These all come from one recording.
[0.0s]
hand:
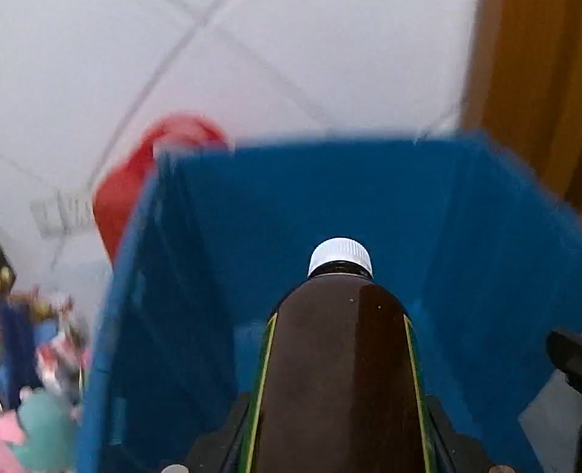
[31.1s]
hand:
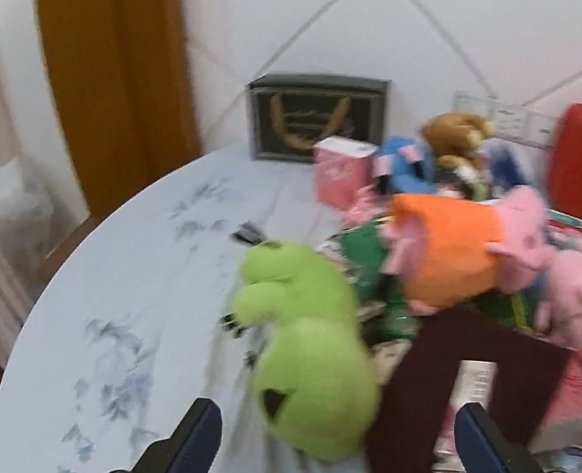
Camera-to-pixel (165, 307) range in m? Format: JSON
{"result_m": 0.486}
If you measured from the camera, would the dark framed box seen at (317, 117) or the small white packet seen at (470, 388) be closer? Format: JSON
{"result": "small white packet"}
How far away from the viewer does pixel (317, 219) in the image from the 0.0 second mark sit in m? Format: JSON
{"result_m": 0.501}
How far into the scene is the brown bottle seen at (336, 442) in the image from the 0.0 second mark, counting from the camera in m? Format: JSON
{"result_m": 0.074}
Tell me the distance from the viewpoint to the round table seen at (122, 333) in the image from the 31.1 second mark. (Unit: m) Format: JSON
{"result_m": 0.454}
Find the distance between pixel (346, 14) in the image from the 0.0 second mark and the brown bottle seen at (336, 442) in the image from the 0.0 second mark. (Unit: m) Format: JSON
{"result_m": 0.610}
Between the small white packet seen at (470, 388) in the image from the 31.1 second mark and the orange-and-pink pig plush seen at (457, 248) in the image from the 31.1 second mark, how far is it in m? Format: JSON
{"result_m": 0.127}
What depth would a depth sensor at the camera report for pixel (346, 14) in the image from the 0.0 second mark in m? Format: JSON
{"result_m": 0.524}
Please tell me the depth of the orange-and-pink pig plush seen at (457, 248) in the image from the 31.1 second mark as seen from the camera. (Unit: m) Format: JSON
{"result_m": 0.306}
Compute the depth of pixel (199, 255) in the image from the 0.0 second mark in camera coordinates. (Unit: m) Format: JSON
{"result_m": 0.486}
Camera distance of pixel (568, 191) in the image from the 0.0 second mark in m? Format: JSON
{"result_m": 0.584}
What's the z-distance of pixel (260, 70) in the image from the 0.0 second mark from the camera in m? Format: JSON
{"result_m": 0.573}
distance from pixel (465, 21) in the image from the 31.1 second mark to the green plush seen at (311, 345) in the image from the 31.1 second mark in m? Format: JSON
{"result_m": 0.706}
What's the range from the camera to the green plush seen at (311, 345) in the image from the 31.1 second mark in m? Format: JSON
{"result_m": 0.261}
